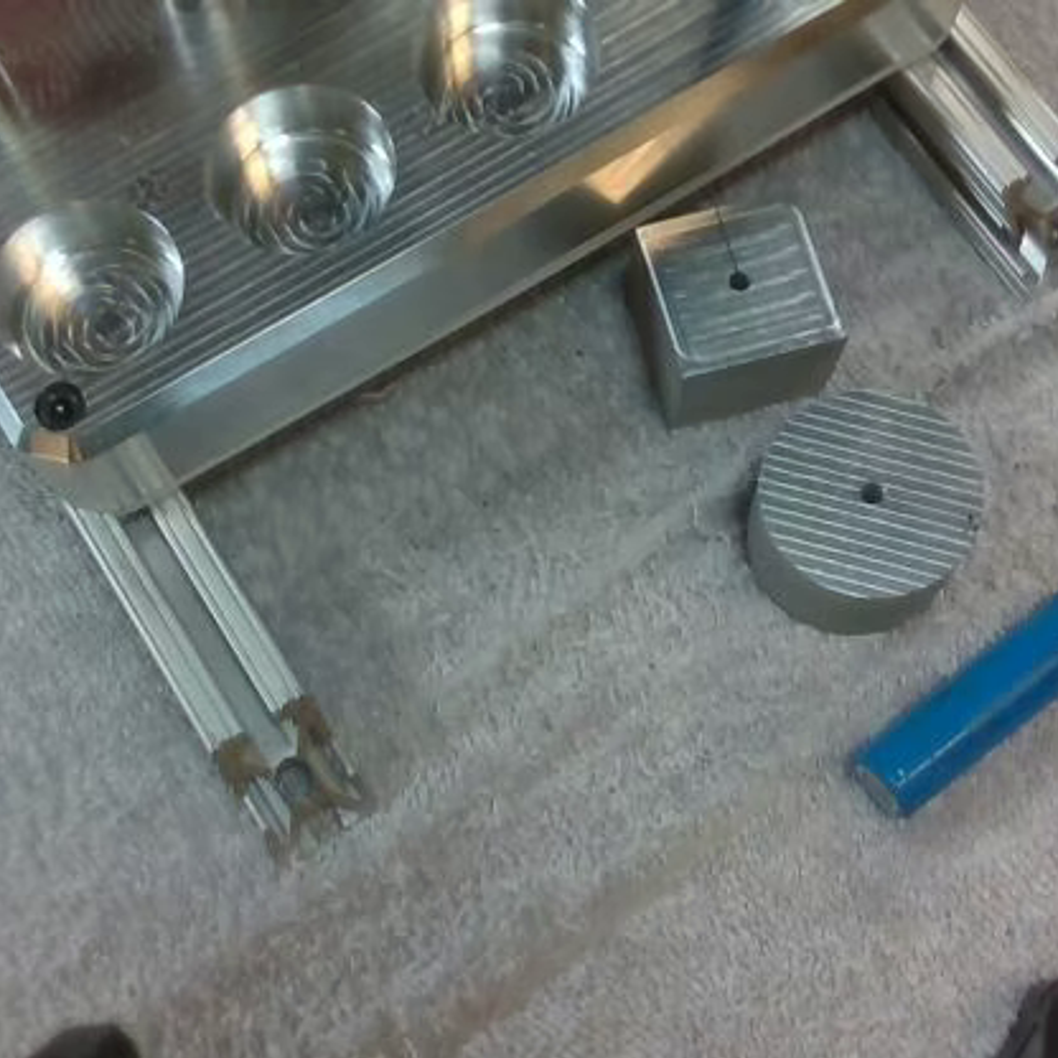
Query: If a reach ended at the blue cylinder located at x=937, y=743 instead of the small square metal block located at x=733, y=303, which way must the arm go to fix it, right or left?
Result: left
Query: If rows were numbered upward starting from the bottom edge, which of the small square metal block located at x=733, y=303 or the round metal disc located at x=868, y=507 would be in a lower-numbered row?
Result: the round metal disc
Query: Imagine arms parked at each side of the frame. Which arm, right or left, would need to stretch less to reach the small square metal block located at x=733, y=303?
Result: right
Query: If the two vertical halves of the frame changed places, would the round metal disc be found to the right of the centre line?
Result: no
